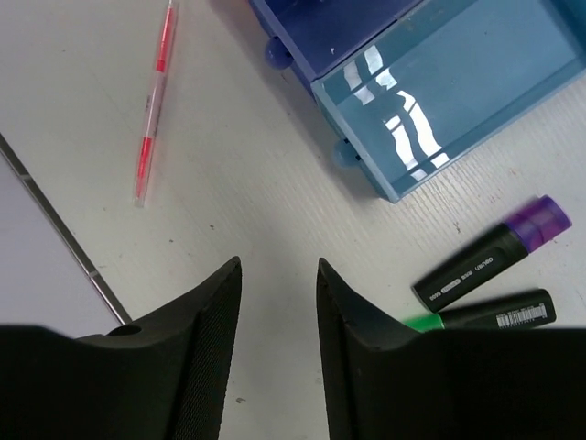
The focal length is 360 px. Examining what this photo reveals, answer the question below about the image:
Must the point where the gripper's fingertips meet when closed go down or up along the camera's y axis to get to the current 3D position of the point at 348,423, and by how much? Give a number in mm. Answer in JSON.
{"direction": "down", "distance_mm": 23}

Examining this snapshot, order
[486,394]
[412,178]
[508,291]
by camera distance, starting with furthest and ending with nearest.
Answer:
[508,291], [412,178], [486,394]

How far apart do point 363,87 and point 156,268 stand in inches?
8.08

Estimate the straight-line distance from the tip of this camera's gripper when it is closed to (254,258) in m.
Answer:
0.124

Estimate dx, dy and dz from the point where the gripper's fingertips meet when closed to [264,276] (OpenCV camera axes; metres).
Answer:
(-0.016, 0.022, 0.122)

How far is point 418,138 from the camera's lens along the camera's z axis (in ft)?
0.797

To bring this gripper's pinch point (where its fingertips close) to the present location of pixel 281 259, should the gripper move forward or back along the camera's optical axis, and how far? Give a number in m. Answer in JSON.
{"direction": "forward", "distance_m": 0.119}

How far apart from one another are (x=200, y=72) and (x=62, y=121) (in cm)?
11.9

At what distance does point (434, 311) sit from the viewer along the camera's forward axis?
249 mm

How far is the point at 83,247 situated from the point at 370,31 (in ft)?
0.891

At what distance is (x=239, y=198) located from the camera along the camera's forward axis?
0.267 meters

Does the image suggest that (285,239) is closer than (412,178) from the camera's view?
No

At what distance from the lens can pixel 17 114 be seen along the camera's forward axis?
284 mm

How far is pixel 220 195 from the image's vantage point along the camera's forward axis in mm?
269

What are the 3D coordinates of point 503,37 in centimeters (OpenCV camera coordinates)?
(13.6, -12.2, 23.0)

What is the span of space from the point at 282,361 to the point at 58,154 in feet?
0.792

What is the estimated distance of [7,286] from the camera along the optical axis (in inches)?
11.75

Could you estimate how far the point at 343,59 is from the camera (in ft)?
0.592

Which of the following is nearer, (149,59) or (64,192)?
(149,59)

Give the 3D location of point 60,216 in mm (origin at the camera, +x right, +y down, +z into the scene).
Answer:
(-189, -7, 288)

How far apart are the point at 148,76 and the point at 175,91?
0.024 m

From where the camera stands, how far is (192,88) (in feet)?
0.864

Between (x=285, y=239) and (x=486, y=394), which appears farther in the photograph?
(x=285, y=239)

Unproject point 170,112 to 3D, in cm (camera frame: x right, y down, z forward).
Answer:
(-9.2, -8.5, 26.8)

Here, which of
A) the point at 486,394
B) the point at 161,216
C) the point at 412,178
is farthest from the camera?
the point at 161,216

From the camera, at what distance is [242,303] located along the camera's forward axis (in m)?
0.275

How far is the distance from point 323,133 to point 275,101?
42mm
